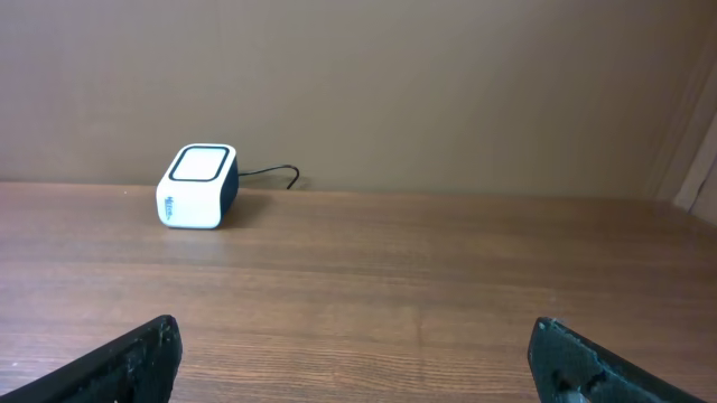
camera-to-table near (258, 269) distance: 42.7 cm
closer to camera (the spot at pixel (603, 254) vs the spot at pixel (625, 71)): the spot at pixel (603, 254)
the spot at pixel (366, 87) depth from viewpoint: 57.6 cm
the spot at pixel (651, 253) observed depth: 48.4 cm
the spot at pixel (208, 147) camera depth: 55.6 cm
